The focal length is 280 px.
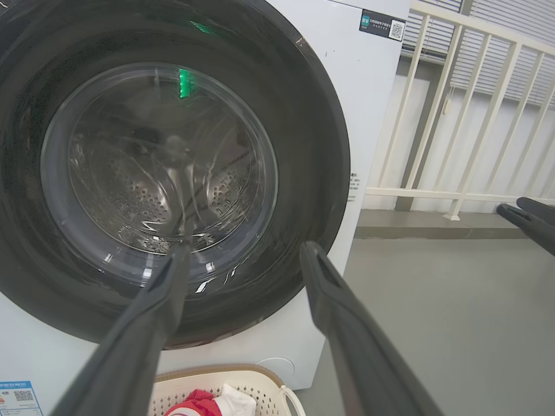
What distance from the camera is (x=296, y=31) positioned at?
320 mm

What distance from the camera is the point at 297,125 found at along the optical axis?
0.377 metres

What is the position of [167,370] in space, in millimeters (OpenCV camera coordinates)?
(-195, 291, 470)

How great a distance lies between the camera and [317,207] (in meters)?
0.420

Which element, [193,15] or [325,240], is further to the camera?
[325,240]

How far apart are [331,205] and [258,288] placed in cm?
17.2

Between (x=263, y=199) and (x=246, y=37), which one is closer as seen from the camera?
(x=246, y=37)

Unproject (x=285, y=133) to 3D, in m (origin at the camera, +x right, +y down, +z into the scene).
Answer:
(0.011, -0.099, 0.384)

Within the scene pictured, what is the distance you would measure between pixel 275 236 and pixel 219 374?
27.5 cm

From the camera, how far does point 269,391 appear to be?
0.494 metres

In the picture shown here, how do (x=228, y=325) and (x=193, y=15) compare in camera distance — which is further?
(x=228, y=325)

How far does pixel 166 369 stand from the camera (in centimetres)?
47.0

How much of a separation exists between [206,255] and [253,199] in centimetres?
12.0

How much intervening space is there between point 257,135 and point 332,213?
0.154 m

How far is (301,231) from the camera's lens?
433mm

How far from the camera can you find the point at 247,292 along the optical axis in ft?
1.438

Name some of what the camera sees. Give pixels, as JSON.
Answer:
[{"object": "steel drum", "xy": [144, 197]}]

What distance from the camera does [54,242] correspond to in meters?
0.357
